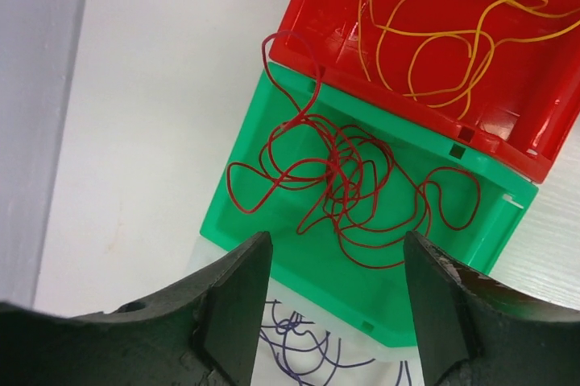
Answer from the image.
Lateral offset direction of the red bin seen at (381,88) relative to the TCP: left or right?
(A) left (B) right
B
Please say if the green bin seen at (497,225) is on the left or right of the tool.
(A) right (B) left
A
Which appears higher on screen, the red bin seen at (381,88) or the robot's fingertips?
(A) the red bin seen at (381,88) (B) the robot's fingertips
A
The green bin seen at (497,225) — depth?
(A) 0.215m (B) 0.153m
A
